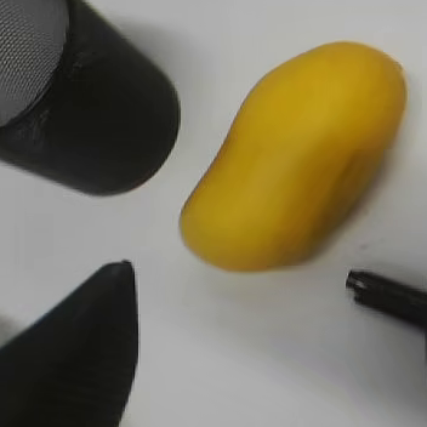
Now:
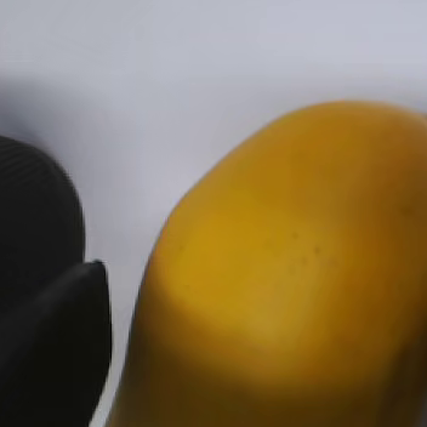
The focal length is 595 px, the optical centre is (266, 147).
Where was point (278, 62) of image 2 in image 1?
[290, 21]
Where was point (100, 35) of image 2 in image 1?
[184, 0]
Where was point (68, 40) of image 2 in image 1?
[164, 2]
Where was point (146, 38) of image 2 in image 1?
[213, 3]
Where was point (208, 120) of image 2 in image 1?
[247, 51]
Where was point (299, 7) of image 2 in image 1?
out of view
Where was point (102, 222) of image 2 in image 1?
[181, 104]
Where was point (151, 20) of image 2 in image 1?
out of view
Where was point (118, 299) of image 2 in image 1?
[189, 145]
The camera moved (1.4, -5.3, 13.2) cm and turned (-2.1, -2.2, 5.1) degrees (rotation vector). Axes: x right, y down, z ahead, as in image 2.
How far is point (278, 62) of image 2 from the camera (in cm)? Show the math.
In image 1: (290, 21)
Lens distortion: small
Corrected for the turn = (290, 21) rotated by (2.1, 2.2, -5.1) degrees = (301, -5)
Disparity in y = -5 - 62 = -67 px
Pixels from centre = -5 - 147 = -152 px
Depth = (focal length * move down - pixels from centre * move ahead) / disparity = (595 * (-5.3) - (-152) * 13.2) / (-67) = (-3153.5 - (-2006.4)) / (-67) = -1147.1 / (-67) = 17.1 cm
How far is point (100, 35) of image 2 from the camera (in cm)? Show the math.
In image 1: (184, 0)
Lens distortion: small
Corrected for the turn = (184, 0) rotated by (2.1, 2.2, -5.1) degrees = (193, -16)
Disparity in x = 193 - 100 = 93 px
Pixels from centre = 193 - 266 = -73 px
Depth = (focal length * move right - pixels from centre * move ahead) / disparity = (595 * 1.4 - (-73) * 13.2) / 93 = (833 - (-963.6)) / 93 = 1796.6 / 93 = 19.3 cm
